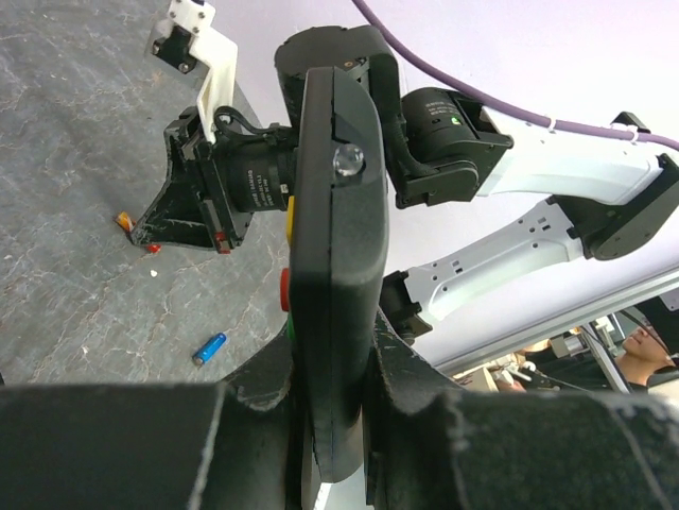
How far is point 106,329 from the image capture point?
11.51 inches

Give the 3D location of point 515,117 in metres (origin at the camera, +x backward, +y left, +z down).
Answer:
(-0.329, -0.134, -0.110)

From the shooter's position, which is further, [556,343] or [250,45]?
[556,343]

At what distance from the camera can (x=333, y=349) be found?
0.230 ft

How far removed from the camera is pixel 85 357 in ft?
0.881

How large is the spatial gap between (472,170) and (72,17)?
17.07 inches

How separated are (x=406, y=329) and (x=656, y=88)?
23.39 inches

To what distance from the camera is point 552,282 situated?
2.587 ft

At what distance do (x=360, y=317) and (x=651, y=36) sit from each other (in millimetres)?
847

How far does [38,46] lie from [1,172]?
15.9cm

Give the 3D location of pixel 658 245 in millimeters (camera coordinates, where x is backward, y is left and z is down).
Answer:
(-738, -560, -18)

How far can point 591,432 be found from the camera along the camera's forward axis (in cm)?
3.1

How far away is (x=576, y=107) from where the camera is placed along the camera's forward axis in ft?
2.316

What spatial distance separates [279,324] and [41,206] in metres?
0.278

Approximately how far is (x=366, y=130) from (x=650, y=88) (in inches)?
32.55

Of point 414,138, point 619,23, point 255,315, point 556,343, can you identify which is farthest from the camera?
point 556,343

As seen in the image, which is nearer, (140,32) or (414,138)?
(414,138)

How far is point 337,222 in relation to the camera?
61 millimetres

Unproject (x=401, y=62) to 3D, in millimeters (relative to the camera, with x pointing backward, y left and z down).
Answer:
(-731, -98, -342)

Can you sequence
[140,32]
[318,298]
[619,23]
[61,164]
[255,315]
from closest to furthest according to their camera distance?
[318,298], [61,164], [255,315], [140,32], [619,23]

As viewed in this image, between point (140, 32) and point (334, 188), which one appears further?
point (140, 32)

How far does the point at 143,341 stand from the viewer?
1.034 ft

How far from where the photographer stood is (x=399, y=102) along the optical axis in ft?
0.848
